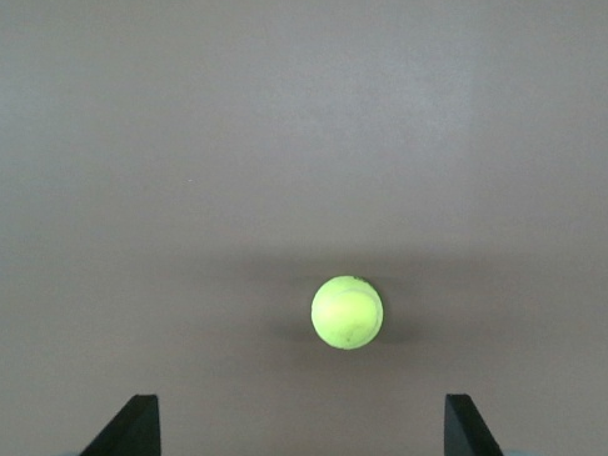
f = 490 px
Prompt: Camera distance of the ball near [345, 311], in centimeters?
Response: around 42.6 cm

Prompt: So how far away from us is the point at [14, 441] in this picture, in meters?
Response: around 0.545 m

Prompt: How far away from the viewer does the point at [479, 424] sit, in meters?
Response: around 0.127 m

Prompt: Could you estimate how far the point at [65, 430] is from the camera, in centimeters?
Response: around 53.5 cm

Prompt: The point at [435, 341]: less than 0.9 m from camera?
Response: yep

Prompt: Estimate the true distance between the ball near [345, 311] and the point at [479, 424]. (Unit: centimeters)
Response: around 29.9 cm

